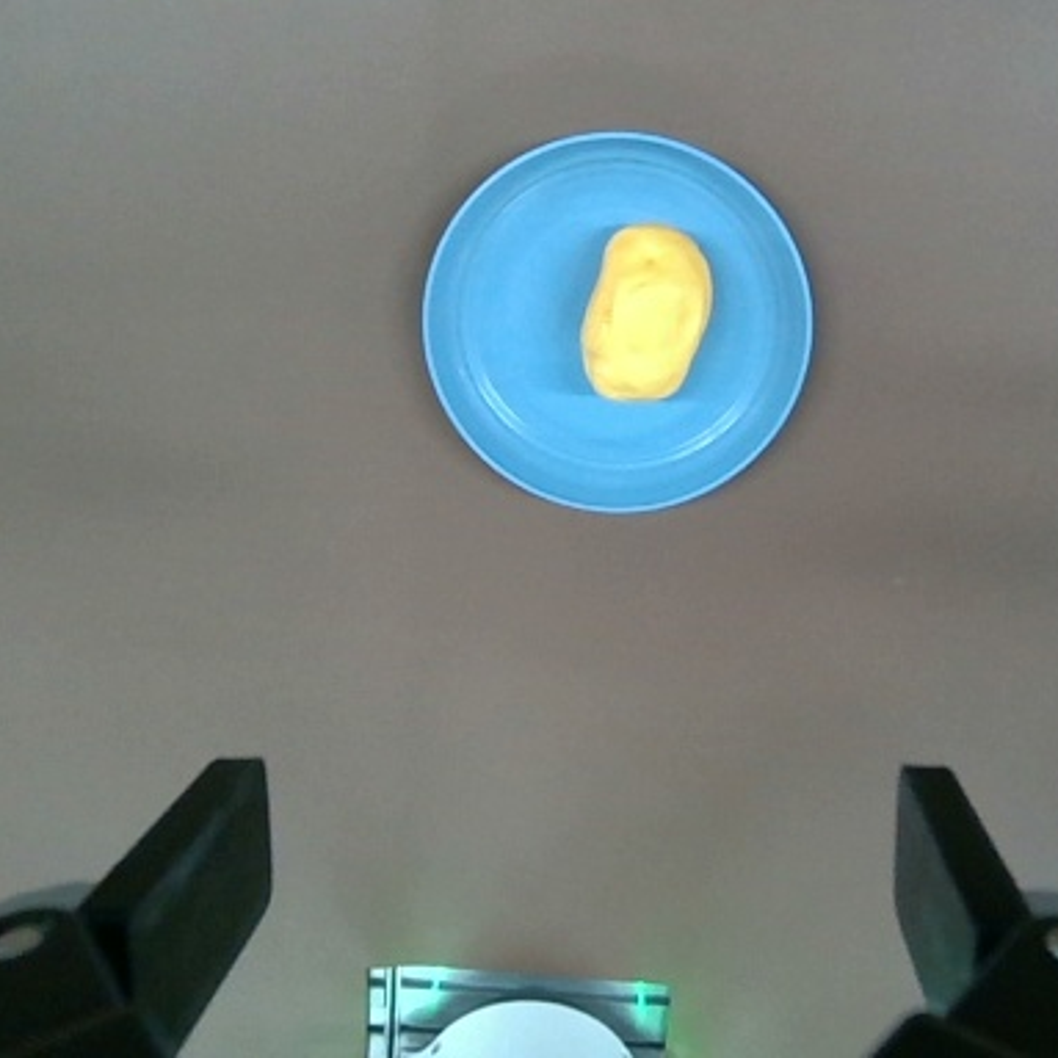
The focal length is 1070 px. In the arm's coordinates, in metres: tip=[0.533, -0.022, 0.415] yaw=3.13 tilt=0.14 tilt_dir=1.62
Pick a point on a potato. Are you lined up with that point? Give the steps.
Potato: pixel (647, 310)
Going straight down, the gripper lands at: (626, 331)
Gap right in the image: about 0.011 m
Gap up in the image: about 0.010 m
Image right, in the arm's axes = (cos(yaw), sin(yaw)) = (cos(3.13), sin(3.13)) = (-1.000, 0.012)
Image up, in the arm's axes = (-sin(yaw), cos(yaw)) = (-0.012, -1.000)
Move = gap right * image right + gap up * image up = 0.011 * (-1.000, 0.012) + 0.010 * (-0.012, -1.000) = (-0.011, -0.010) m
Goal = tip + move = (0.533, -0.022) + (-0.011, -0.010) = (0.522, -0.032) m
Distance to move = sqrt((-0.011)^2 + (-0.010)^2) = 0.015 m
Lined up (within 0.02 m)? 0.015 < 0.02, so yes
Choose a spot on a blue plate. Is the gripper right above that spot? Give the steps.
Blue plate: pixel (520, 255)
Going straight down, the gripper lands at: (626, 331)
Gap right in the image: about -0.054 m
Gap up in the image: about 0.031 m
Image right, in the arm's axes = (cos(yaw), sin(yaw)) = (cos(3.13), sin(3.13)) = (-1.000, 0.012)
Image up, in the arm's axes = (-sin(yaw), cos(yaw)) = (-0.012, -1.000)
Move = gap right * image right + gap up * image up = -0.054 * (-1.000, 0.012) + 0.031 * (-0.012, -1.000) = (0.054, -0.032) m
Goal = tip + move = (0.533, -0.022) + (0.054, -0.032) = (0.587, -0.054) m
Distance to move = sqrt(0.054^2 + (-0.032)^2) = 0.063 m
Lined up (within 0.02 m)? 0.063 >= 0.02, so no
